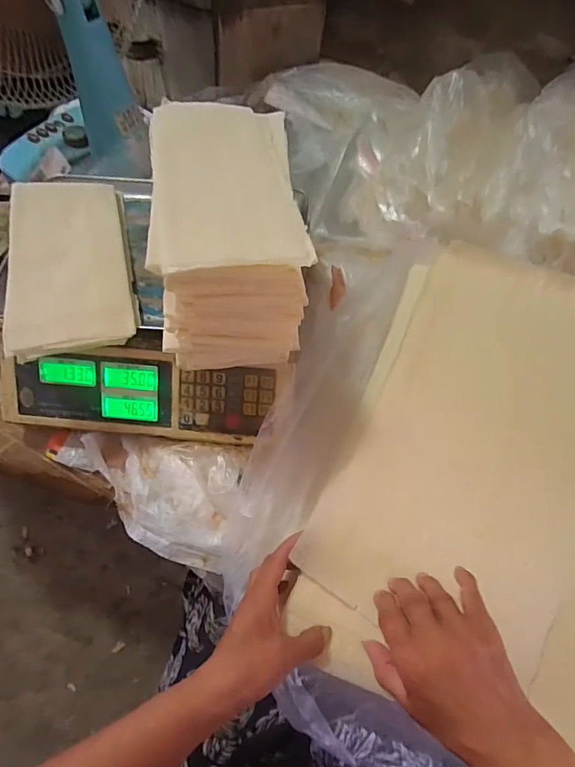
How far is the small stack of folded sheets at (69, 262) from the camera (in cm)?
47.6
